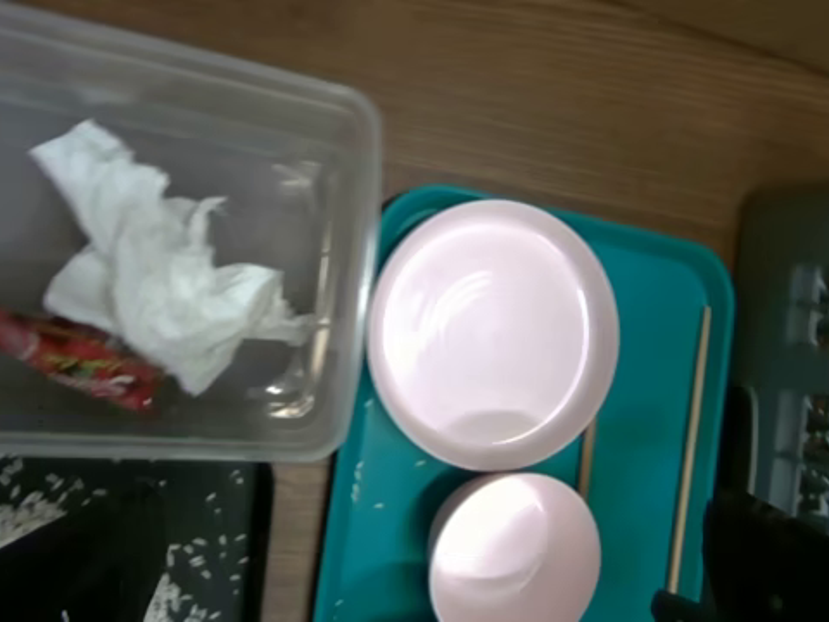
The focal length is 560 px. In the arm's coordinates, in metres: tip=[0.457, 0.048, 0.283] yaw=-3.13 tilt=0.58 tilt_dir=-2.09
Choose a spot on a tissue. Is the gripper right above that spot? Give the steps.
Tissue: at (144, 287)
Spot straight below the gripper: (300, 378)
Offset right in the picture ≈ -0.085 m
Offset up in the picture ≈ 0.052 m
Picture right, in the arm's axes = (cos(yaw), sin(yaw)) = (cos(-3.13), sin(-3.13)) = (-1.000, -0.012)
Picture up, in the arm's axes = (-sin(yaw), cos(yaw)) = (0.012, -1.000)
Move = offset right × picture right + offset up × picture up = -0.085 × (-1.000, -0.012) + 0.052 × (0.012, -1.000) = (0.086, -0.051) m
Target = tip + move = (0.457, 0.048) + (0.086, -0.051) = (0.543, -0.003) m
Length of the move = √(0.086² + (-0.051)²) = 0.100 m
Lined up (within 0.02 m)? 0.100 ≥ 0.02, so no
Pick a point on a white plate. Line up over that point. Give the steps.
White plate: at (493, 320)
Spot straight below the gripper: (300, 378)
Offset right in the picture ≈ 0.133 m
Offset up in the picture ≈ 0.040 m
Picture right, in the arm's axes = (cos(yaw), sin(yaw)) = (cos(-3.13), sin(-3.13)) = (-1.000, -0.012)
Picture up, in the arm's axes = (-sin(yaw), cos(yaw)) = (0.012, -1.000)
Move = offset right × picture right + offset up × picture up = 0.133 × (-1.000, -0.012) + 0.040 × (0.012, -1.000) = (-0.133, -0.042) m
Target = tip + move = (0.457, 0.048) + (-0.133, -0.042) = (0.324, 0.006) m
Length of the move = √((-0.133)² + (-0.042)²) = 0.139 m
Already lined up (within 0.02 m)? 0.139 ≥ 0.02, so no
